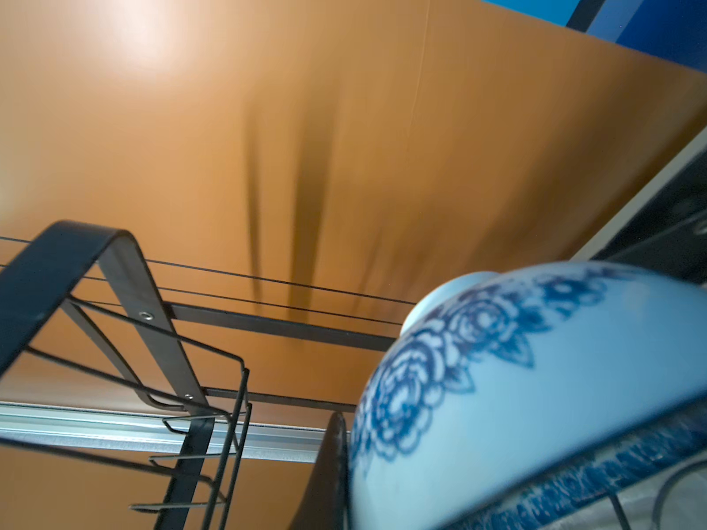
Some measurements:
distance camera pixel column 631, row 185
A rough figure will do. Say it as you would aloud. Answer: seven inches
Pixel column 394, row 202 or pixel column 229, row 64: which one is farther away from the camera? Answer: pixel column 394, row 202
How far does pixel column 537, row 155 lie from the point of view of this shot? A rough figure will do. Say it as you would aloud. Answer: seven inches
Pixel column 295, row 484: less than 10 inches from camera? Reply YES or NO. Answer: NO
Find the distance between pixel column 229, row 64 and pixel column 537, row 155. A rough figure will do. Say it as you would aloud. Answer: seven inches
